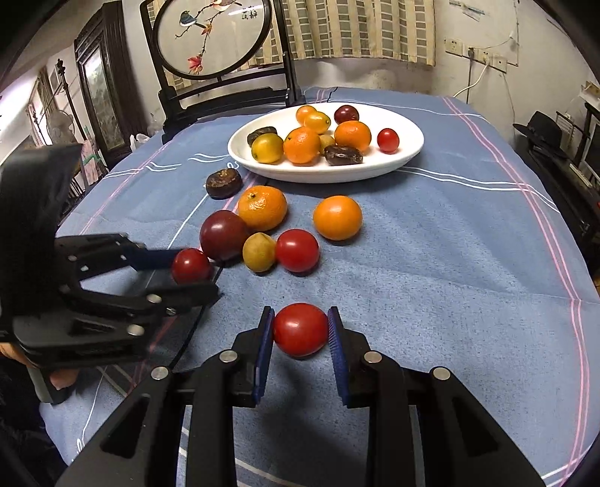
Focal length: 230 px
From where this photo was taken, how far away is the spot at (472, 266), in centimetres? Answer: 14.2
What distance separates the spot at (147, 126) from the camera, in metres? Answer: 1.220
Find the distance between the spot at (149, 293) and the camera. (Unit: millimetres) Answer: 113
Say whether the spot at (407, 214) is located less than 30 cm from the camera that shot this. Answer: yes
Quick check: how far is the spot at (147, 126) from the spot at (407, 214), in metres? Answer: 1.836
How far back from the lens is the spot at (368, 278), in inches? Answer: 6.1
